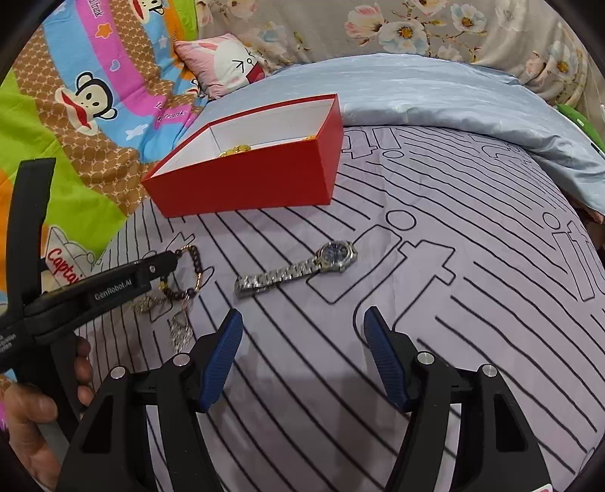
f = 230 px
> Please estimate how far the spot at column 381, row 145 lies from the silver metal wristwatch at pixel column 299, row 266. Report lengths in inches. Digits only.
8.2
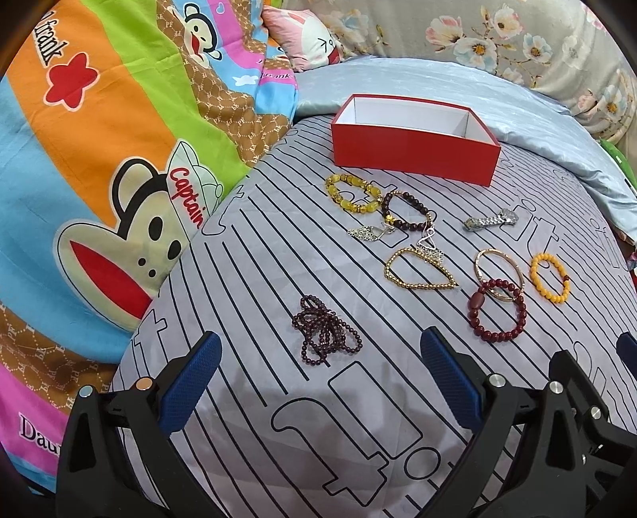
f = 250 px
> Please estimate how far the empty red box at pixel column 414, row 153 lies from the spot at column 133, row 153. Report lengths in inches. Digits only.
13.0
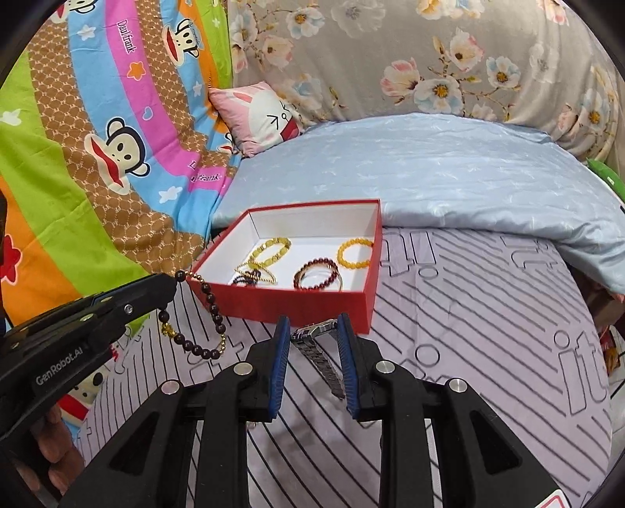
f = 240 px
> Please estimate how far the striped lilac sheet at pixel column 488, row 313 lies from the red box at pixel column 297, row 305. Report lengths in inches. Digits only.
8.5
